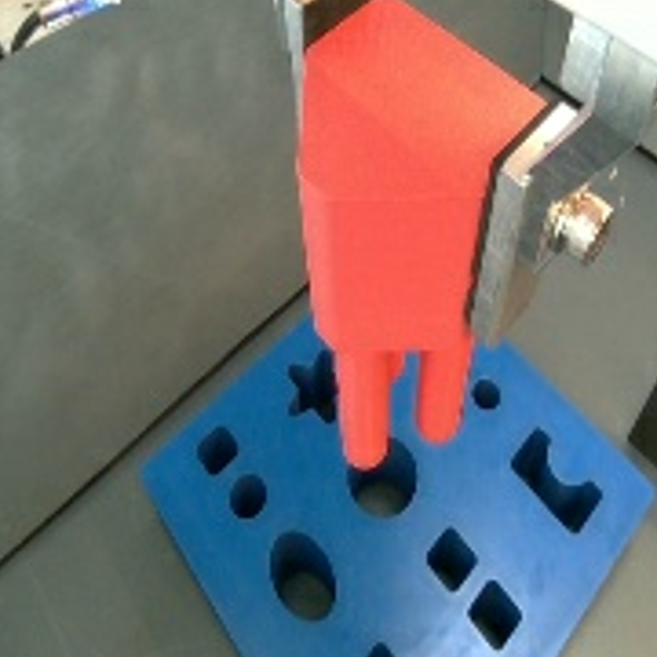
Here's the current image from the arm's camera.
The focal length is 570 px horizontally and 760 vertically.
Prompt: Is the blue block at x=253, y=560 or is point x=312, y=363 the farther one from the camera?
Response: Point x=312, y=363, by depth.

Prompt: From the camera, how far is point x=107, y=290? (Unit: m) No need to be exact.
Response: Somewhere near 0.36 m.

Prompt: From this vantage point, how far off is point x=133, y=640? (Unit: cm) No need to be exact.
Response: Estimated at 36 cm.

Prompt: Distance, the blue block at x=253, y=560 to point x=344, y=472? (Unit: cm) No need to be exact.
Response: Roughly 7 cm.

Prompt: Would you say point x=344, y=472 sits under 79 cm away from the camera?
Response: Yep.

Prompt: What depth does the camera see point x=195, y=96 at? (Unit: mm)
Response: It's about 346 mm away.

